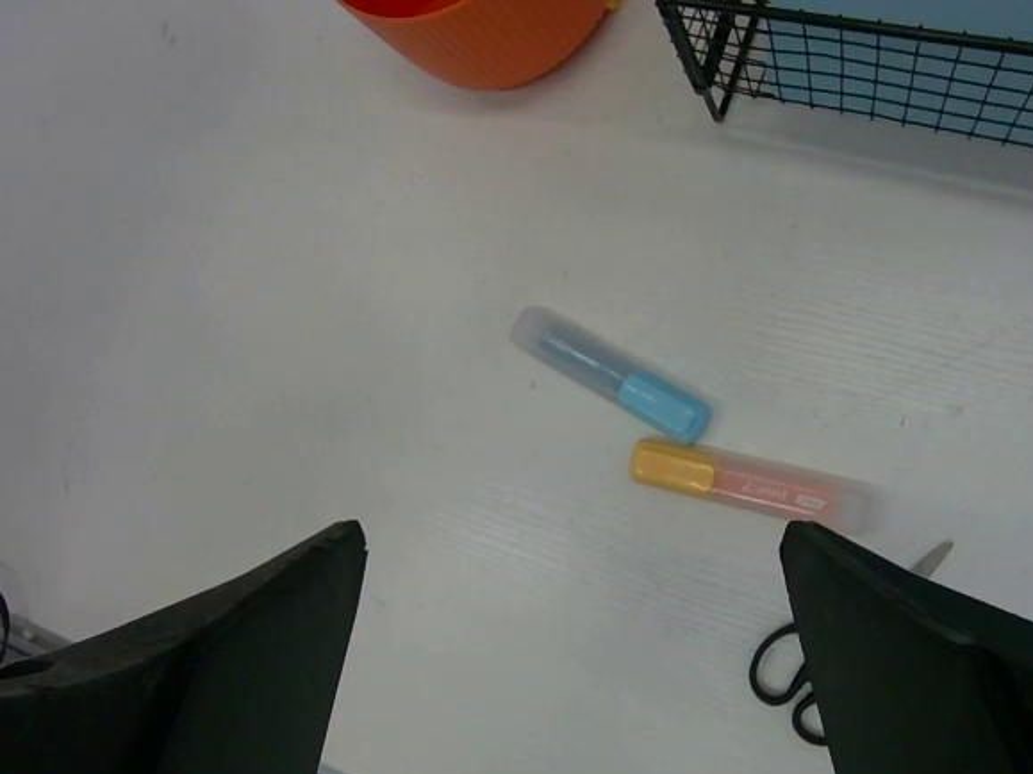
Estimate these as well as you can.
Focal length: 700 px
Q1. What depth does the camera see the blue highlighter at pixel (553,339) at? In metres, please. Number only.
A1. 0.390

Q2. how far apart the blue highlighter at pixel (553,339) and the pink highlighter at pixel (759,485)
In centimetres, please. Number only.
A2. 13.6

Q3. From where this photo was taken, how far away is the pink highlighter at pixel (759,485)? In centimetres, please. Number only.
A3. 34.2

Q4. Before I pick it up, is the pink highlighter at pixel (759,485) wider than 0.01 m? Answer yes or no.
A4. yes

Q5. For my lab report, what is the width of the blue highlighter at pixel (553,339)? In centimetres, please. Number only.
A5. 2.5

